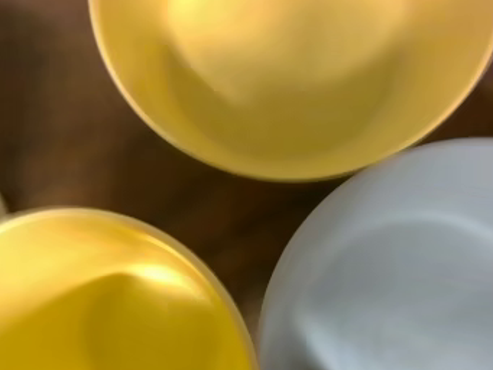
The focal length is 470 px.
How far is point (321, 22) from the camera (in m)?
0.177
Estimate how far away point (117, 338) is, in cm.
14.5
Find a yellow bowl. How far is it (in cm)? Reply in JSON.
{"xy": [292, 87], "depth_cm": 17.6}
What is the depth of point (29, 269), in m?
0.113
